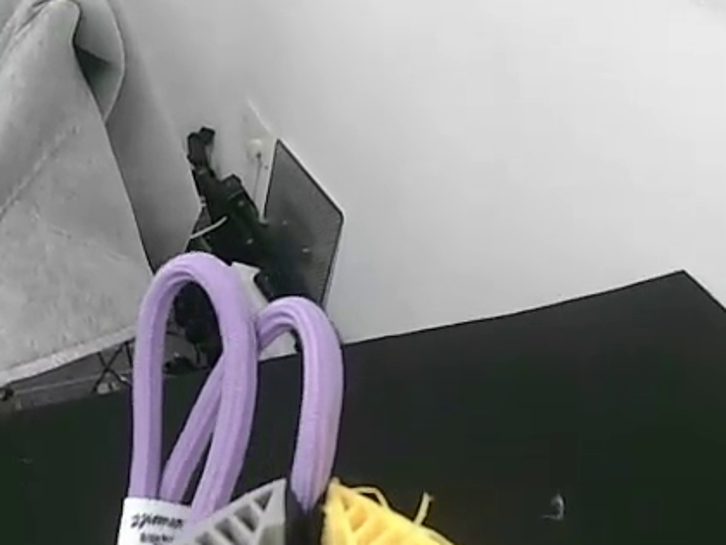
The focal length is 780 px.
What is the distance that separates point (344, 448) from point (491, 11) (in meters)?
0.57

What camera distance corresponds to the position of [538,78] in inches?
33.44

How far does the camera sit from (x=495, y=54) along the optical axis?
2.911 ft

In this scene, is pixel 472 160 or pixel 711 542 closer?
pixel 711 542

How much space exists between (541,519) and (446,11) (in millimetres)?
631

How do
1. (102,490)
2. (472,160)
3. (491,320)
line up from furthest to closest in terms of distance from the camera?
1. (472,160)
2. (491,320)
3. (102,490)

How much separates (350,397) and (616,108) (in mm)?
431

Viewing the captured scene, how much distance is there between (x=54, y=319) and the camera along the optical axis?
58.9cm

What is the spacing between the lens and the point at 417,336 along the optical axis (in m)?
0.59

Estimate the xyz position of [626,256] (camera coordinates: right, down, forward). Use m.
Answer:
(0.267, -0.016, 0.808)

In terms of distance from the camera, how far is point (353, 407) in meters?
0.53

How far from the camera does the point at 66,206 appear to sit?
59.8 cm

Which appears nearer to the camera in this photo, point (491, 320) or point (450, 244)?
point (491, 320)

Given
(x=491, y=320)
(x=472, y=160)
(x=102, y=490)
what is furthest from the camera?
(x=472, y=160)

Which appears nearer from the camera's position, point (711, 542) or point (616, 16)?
point (711, 542)

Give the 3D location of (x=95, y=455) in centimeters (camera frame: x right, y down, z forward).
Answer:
(-16.2, 11.1, 46.9)

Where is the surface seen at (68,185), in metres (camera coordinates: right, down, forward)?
(-0.225, -0.066, 0.594)

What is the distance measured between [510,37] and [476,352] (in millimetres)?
422

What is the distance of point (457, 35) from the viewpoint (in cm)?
92.8

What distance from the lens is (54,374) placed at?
1.863ft

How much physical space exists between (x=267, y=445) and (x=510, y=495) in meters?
0.16

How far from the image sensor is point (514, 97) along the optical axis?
88.4 centimetres

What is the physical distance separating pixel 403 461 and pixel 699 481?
0.21m
